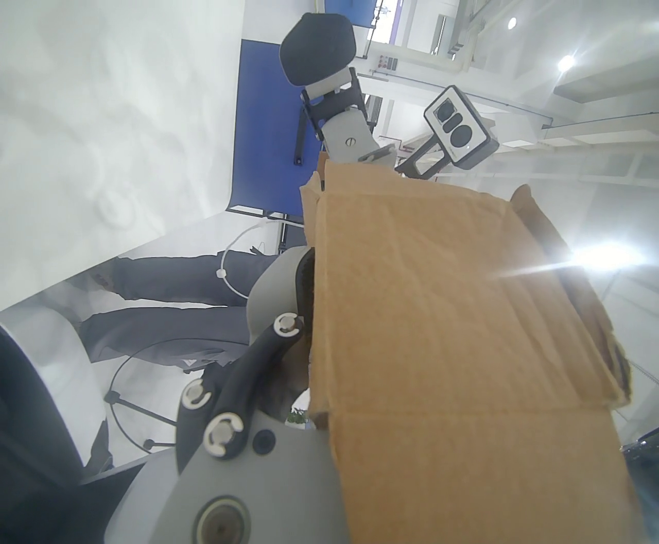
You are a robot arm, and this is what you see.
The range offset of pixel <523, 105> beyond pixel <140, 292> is 311.7 cm.
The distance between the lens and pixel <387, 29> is 481.0 cm.
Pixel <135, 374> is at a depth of 130.4 cm.
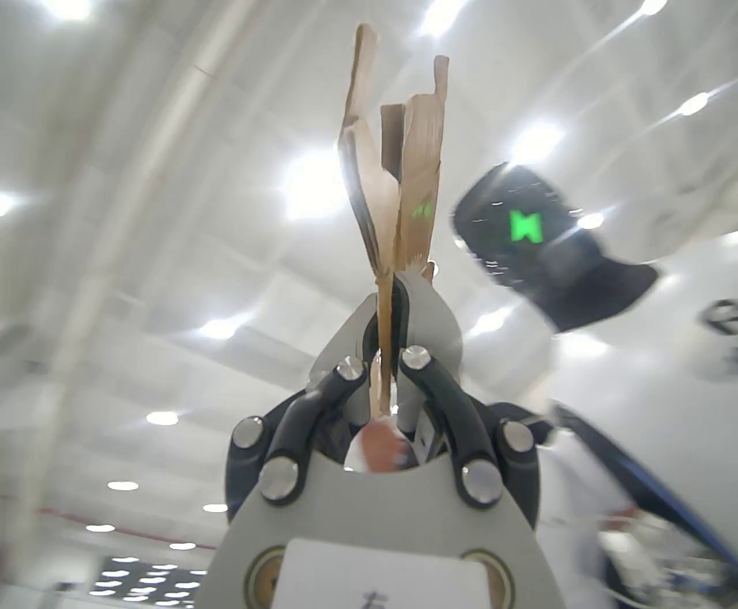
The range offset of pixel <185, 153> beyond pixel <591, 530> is 338.4 cm.
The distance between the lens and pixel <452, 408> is 7.2 cm.
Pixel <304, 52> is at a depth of 336.6 cm.
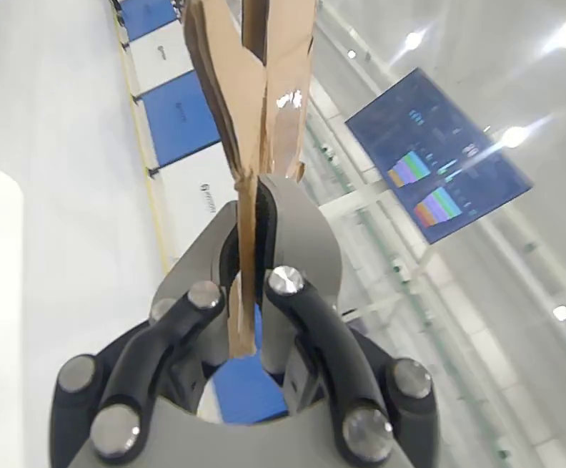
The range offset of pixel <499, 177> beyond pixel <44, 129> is 118.0 cm.
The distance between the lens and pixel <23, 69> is 224.2 cm.
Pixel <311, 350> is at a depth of 7.8 cm.
